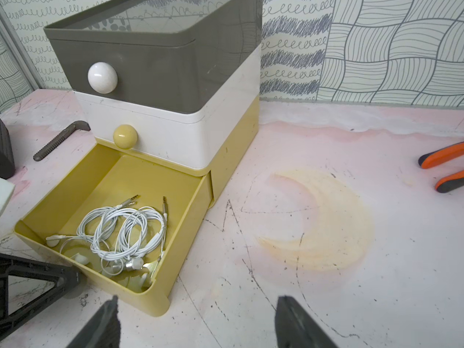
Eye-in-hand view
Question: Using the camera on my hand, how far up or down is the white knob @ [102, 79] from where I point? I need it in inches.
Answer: 2.1 in up

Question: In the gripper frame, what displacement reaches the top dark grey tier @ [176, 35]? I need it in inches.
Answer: 0.7 in to the left; 3.5 in up; 6.2 in forward

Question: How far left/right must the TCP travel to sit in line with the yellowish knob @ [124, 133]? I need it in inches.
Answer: 3.4 in to the left

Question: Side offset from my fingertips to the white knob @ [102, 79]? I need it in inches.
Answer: 3.8 in to the left

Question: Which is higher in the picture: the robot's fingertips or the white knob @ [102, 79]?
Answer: The white knob @ [102, 79]

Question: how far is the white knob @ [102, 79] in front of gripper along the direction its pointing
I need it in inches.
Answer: 7.7 in

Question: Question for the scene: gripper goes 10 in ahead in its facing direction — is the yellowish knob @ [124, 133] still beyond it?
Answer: No

